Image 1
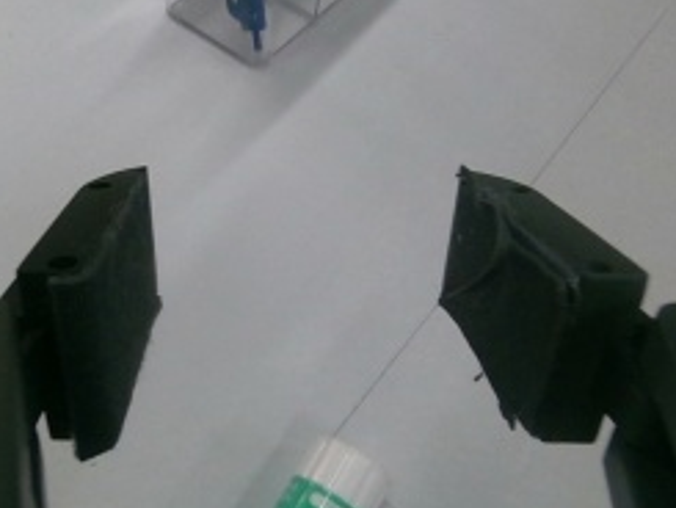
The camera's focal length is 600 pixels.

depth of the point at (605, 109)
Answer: About 280 mm
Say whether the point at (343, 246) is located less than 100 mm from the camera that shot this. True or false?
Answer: False
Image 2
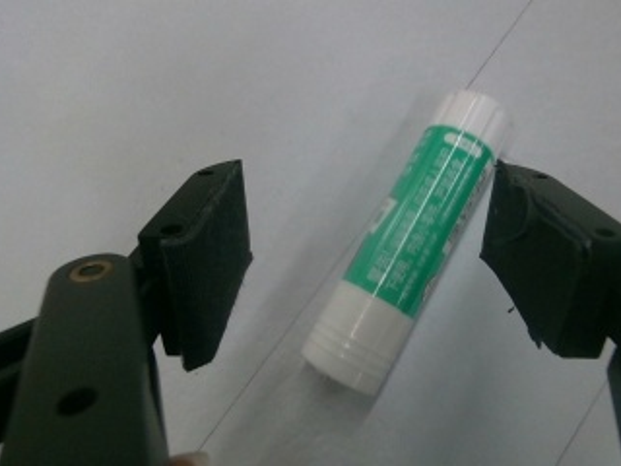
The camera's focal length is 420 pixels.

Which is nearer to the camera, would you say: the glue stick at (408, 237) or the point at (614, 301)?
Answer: The point at (614, 301)
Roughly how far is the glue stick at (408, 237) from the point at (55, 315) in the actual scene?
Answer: About 86 mm
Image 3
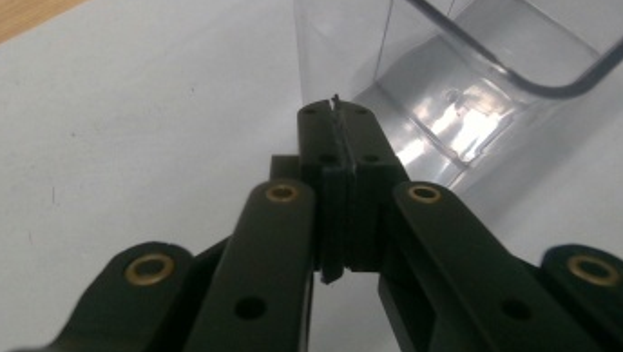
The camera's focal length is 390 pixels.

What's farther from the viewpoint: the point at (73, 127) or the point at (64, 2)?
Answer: The point at (64, 2)
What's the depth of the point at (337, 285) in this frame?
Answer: About 141 mm
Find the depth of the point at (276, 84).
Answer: About 173 mm
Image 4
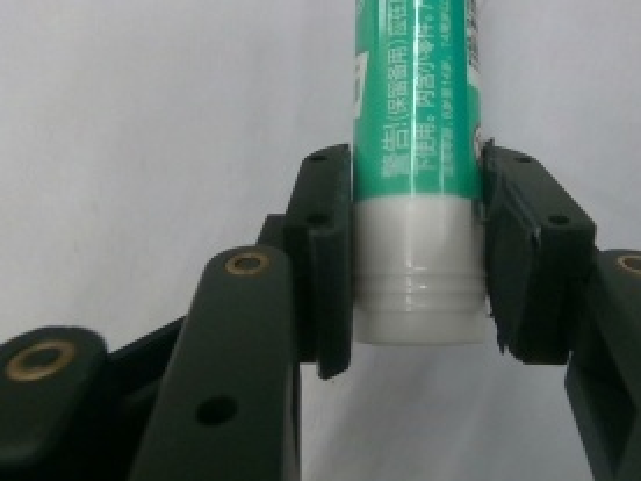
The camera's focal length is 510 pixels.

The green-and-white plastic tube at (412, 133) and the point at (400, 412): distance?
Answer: About 75 mm
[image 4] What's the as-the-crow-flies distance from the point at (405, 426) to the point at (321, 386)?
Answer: About 24 mm
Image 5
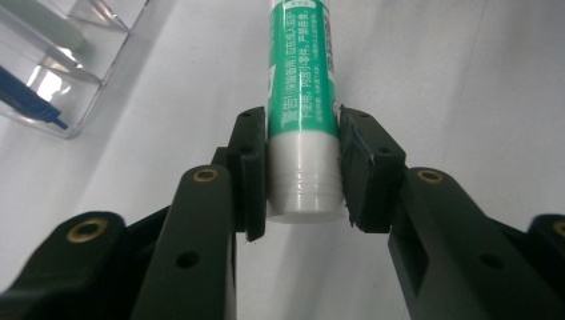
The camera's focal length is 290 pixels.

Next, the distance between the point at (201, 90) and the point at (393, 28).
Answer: About 125 mm
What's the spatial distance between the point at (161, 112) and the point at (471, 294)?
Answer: About 180 mm
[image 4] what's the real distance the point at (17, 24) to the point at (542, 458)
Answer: About 197 mm
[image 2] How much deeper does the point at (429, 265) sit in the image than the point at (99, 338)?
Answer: About 57 mm
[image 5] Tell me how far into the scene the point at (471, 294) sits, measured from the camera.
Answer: About 48 mm
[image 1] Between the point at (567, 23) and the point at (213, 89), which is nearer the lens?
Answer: The point at (213, 89)
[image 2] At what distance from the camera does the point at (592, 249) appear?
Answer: About 72 mm
